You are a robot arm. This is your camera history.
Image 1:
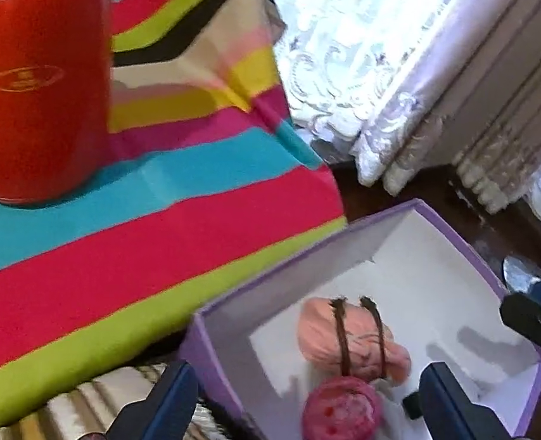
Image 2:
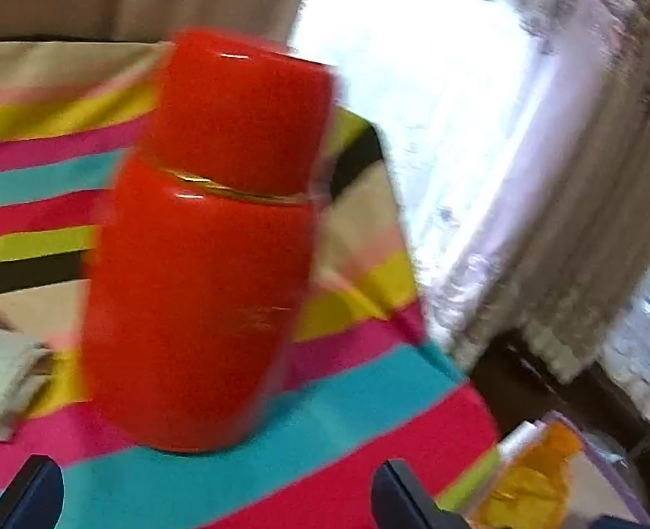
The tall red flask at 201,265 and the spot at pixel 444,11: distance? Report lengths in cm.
~90 cm.
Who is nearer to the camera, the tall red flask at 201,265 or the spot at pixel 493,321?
The tall red flask at 201,265.
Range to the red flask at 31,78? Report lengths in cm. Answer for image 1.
~20 cm.
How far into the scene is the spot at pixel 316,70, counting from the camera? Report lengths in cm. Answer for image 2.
~20 cm.
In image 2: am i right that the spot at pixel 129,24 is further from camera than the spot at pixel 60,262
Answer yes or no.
Yes.
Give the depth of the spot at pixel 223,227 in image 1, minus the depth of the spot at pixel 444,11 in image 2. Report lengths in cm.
-54 cm.
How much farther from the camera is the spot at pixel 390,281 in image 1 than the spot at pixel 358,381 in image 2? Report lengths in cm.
10 cm.
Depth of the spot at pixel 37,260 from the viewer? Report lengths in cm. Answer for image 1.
~24 cm.
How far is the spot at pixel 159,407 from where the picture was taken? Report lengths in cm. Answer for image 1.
~9 cm.
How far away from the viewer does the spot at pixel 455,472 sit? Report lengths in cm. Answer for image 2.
~34 cm.
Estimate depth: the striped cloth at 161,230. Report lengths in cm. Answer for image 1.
~29 cm.
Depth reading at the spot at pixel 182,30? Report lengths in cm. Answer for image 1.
~46 cm.
